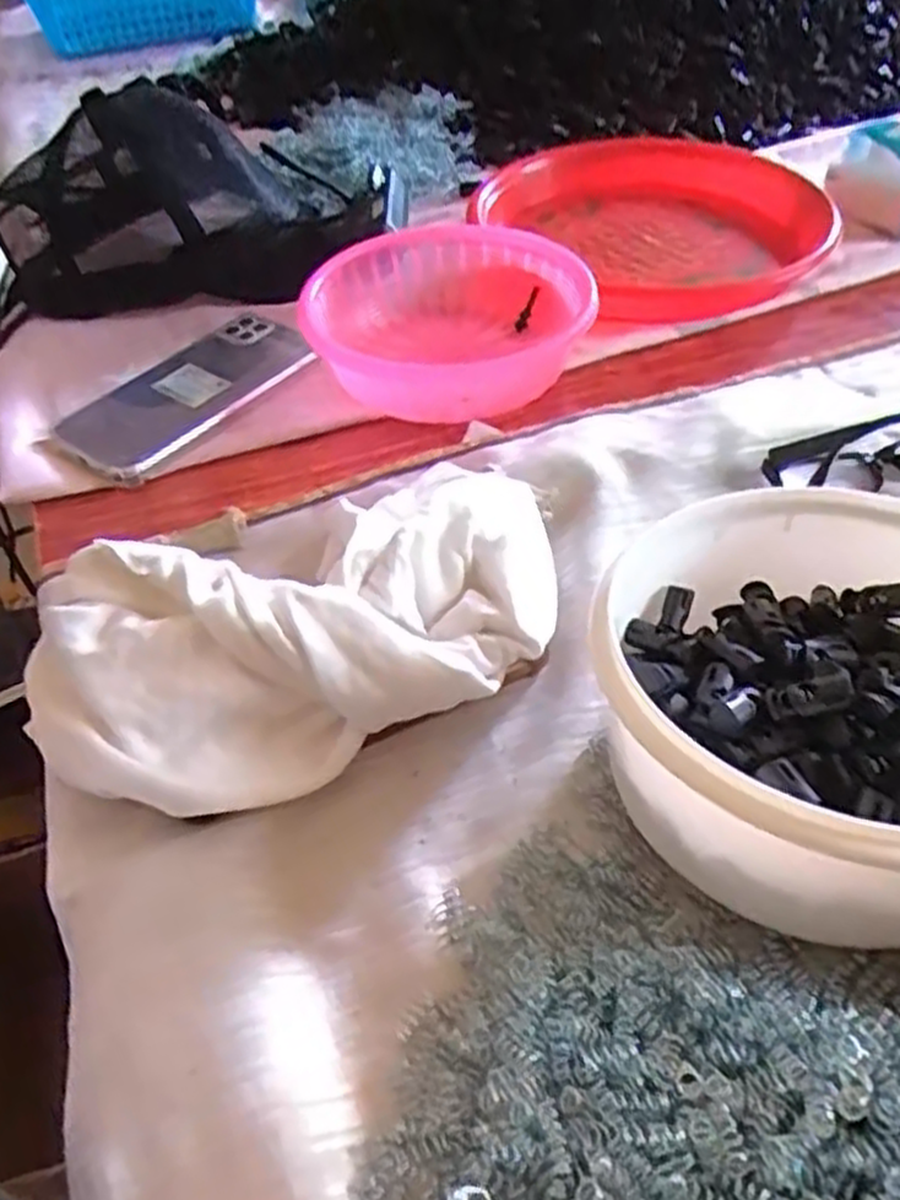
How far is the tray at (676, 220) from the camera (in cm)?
67.6
